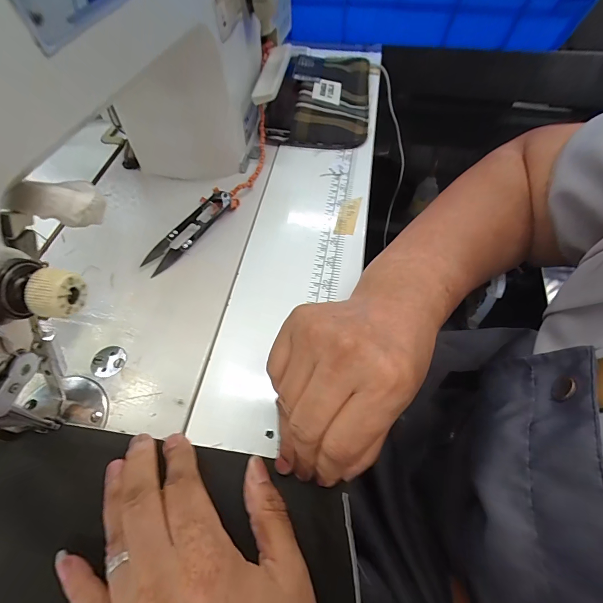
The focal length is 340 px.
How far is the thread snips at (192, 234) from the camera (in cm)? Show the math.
Edges: (151, 277), (231, 198)
Real size: about 10.2 cm
Size in the image = sqrt((231 - 151)^2 + (277 - 198)^2) = 112 px
Distance = focal length * real size / size in the image = 340 * 10.2 / 112 = 31.0 cm
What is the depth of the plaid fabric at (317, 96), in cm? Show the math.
Edges: (265, 109), (369, 109)
Real size: about 13.3 cm
Size in the image = 369 - 265 = 104 px
Distance = focal length * real size / size in the image = 340 * 13.3 / 104 = 43.5 cm
